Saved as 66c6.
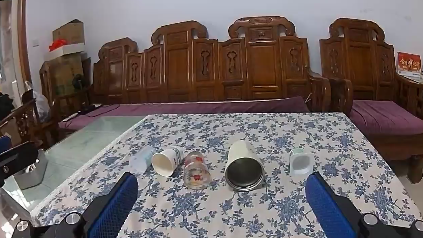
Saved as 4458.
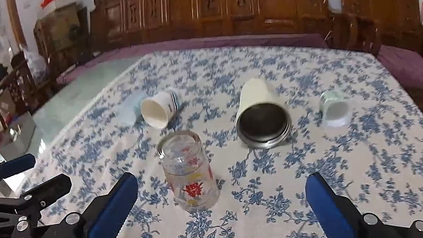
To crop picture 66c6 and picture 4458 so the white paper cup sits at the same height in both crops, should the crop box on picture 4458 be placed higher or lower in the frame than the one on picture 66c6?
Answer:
higher
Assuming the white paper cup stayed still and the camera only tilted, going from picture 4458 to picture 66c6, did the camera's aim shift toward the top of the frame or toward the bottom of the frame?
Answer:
toward the top of the frame
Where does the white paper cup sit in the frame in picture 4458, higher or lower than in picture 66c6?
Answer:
higher
